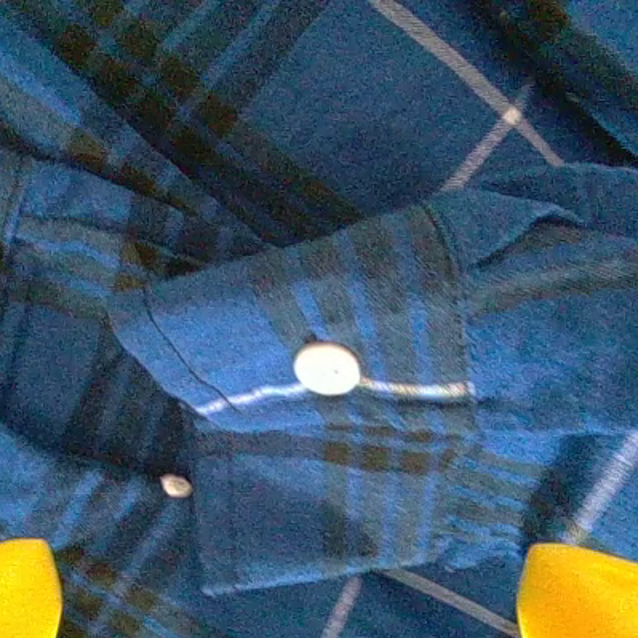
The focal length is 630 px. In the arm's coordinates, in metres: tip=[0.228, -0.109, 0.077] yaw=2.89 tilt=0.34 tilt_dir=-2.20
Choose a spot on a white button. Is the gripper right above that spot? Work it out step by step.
White button: at (328, 368)
Where the gripper would land: (261, 465)
Error right in the picture: about 0.010 m
Error up in the picture: about 0.027 m
Picture right, in the arm's axes = (cos(yaw), sin(yaw)) = (cos(2.89), sin(2.89)) = (-0.969, 0.249)
Picture up, in the arm's axes = (-sin(yaw), cos(yaw)) = (-0.249, -0.969)
Move = error right * picture right + error up * picture up = 0.010 * (-0.969, 0.249) + 0.027 * (-0.249, -0.969) = (-0.016, -0.024) m
Goal = tip + move = (0.228, -0.109) + (-0.016, -0.024) = (0.212, -0.133) m
Length of the move = sqrt((-0.016)^2 + (-0.024)^2) = 0.029 m
Lined up (within 0.02 m)? 0.029 >= 0.02, so no
